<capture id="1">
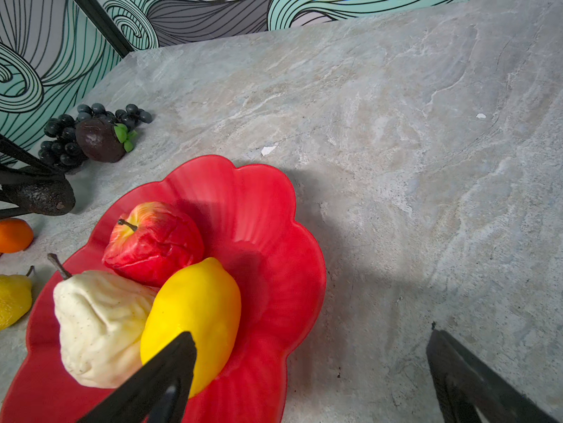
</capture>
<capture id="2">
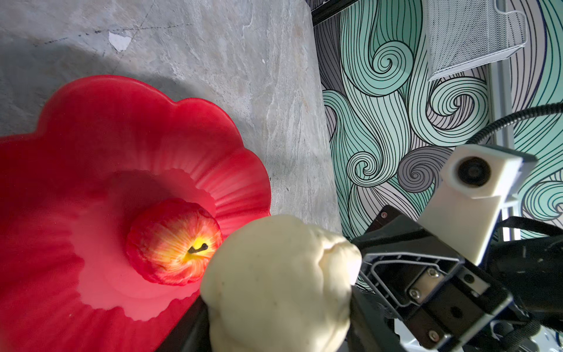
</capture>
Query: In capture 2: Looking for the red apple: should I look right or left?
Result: left
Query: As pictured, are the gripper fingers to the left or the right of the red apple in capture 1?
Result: right
